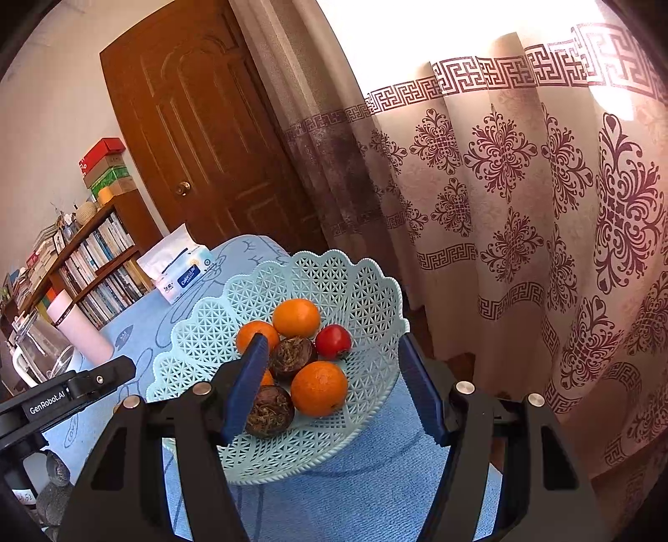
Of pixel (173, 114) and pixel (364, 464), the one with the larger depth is pixel (173, 114).
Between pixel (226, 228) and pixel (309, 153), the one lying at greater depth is pixel (226, 228).
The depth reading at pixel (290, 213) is 130.2 cm.
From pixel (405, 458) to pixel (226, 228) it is 133.2 cm.
